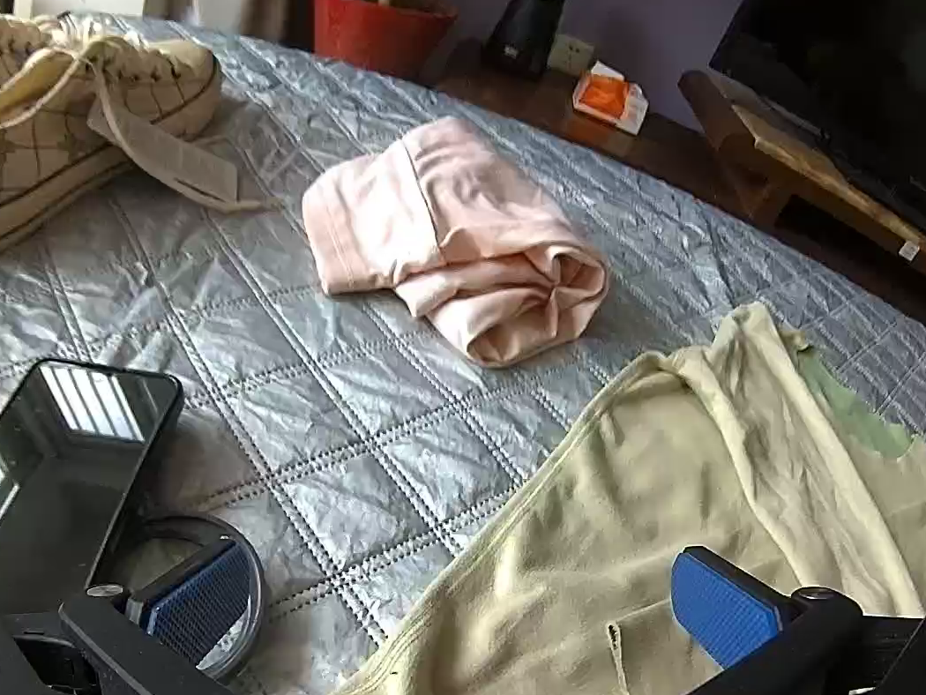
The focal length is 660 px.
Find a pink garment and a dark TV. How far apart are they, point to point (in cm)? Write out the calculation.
Pink garment: at (439, 220), depth ~ 34.7 cm
Dark TV: at (899, 21), depth ~ 86.7 cm
Gap in the image plane ~ 101.4 cm
Depth gap = 86.7 - 34.7 = 52.0 cm
Distance = sqrt(gap in the image plane**2 + depth gap**2) = sqrt(101.4**2 + 52.0**2) = 114.0 cm
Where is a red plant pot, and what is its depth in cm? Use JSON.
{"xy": [356, 29], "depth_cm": 90.8}
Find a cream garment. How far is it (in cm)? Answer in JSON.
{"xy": [547, 631], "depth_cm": 24.7}
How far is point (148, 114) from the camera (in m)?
0.351
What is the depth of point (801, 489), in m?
0.350
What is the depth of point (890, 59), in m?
0.925
